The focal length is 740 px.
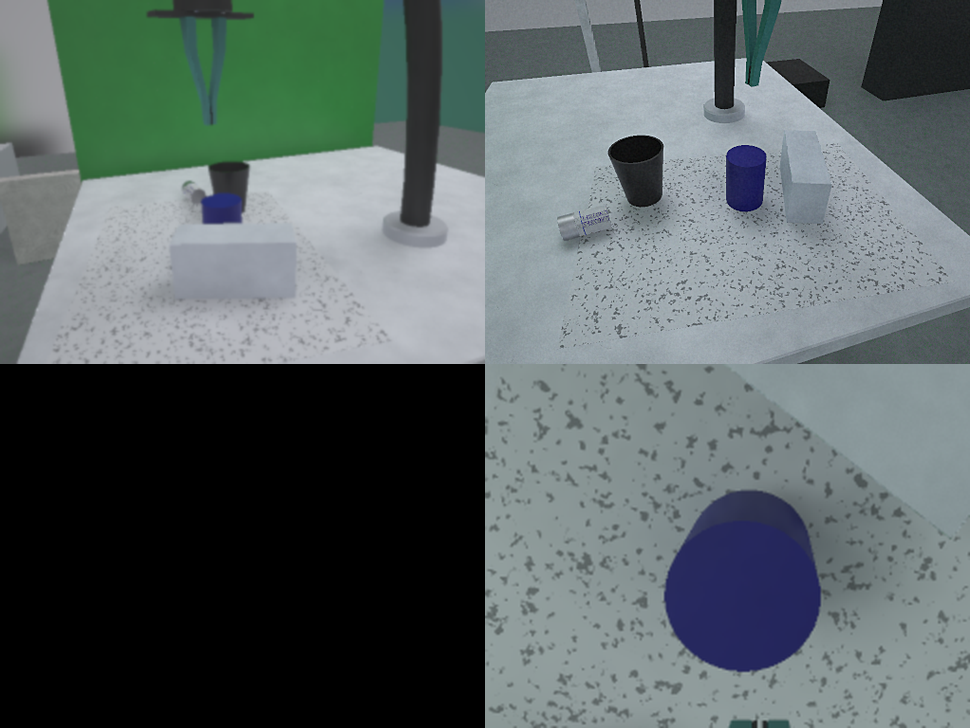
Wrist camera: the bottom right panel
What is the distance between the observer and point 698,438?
1.083ft

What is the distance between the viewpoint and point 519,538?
1.130 ft

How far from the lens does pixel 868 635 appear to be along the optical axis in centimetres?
34.3

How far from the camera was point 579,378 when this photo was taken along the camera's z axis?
328mm

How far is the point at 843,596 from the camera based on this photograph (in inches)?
13.40
